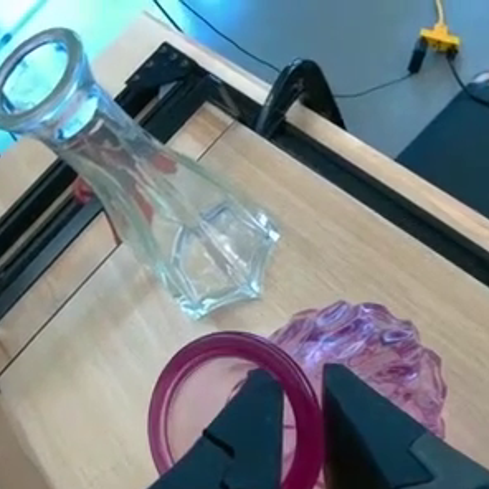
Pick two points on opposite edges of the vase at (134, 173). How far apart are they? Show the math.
True size ~ 13.6 cm
Endpoints: (12, 53), (258, 295)
Size in the image = sqrt((258 - 12)**2 + (295 - 53)**2) = 345 px
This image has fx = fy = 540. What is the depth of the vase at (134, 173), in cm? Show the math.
Depth = focal length * true size / size in the image = 540 * 13.6 / 345 = 21.3 cm
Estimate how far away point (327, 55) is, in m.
1.62
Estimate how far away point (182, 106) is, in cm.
52.6
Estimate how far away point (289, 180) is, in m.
0.27
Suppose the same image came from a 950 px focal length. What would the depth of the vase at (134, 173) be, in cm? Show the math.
Depth = focal length * true size / size in the image = 950 * 13.6 / 345 = 37.4 cm
